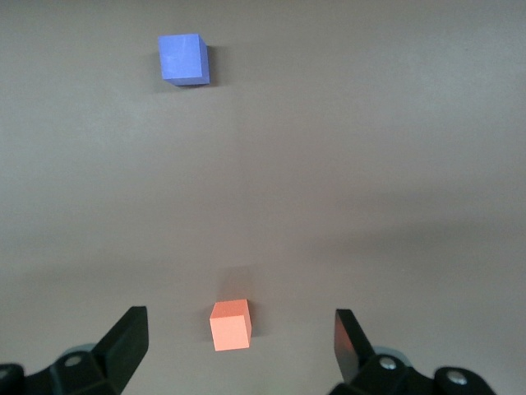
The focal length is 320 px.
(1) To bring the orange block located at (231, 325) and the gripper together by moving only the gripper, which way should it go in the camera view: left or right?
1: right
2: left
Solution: 2
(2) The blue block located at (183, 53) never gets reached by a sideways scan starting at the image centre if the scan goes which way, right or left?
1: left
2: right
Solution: 2
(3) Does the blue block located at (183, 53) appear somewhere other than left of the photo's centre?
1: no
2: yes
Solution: 1
